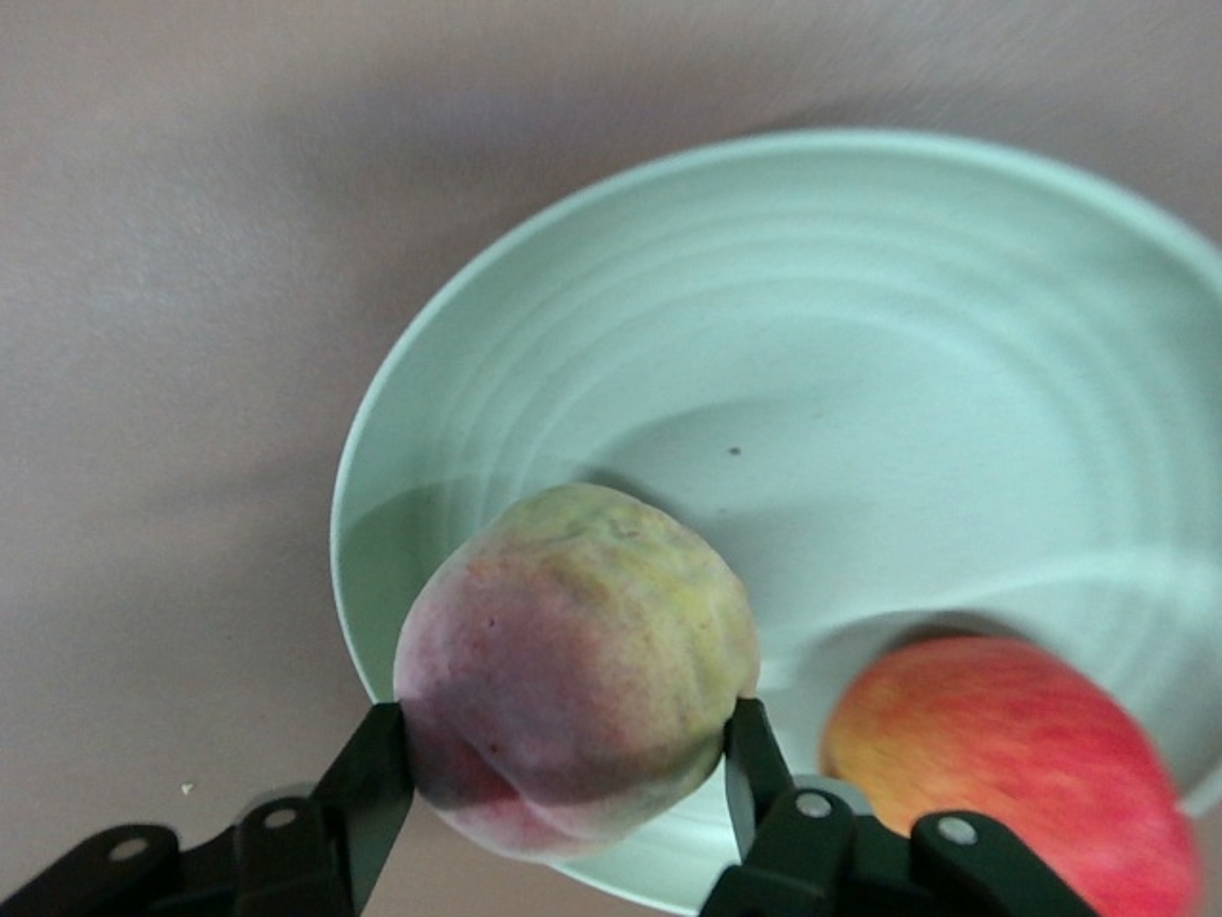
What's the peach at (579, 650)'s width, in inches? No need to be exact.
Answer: 3 in.
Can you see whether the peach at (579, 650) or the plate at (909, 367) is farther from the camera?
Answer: The plate.
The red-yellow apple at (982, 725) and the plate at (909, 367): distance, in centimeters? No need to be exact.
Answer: 8 cm.
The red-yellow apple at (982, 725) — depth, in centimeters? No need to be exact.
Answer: 16 cm.
